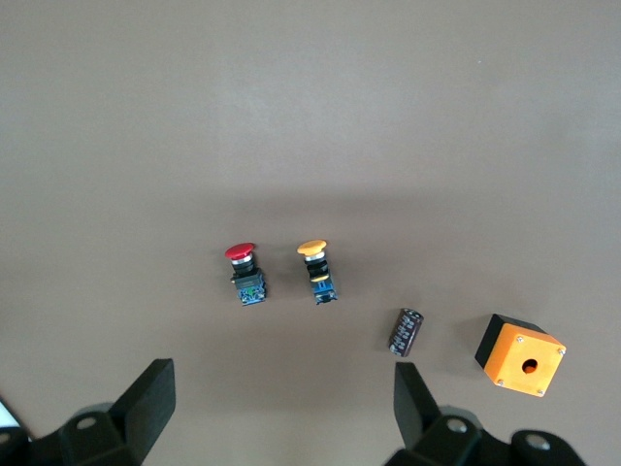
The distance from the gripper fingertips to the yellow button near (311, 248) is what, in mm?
323 mm.
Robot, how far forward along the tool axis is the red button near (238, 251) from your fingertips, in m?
0.328 m.
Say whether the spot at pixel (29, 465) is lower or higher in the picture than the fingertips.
Lower.
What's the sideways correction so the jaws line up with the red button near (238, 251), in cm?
Left by 8.3 cm.
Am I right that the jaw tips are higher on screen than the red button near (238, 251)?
No.
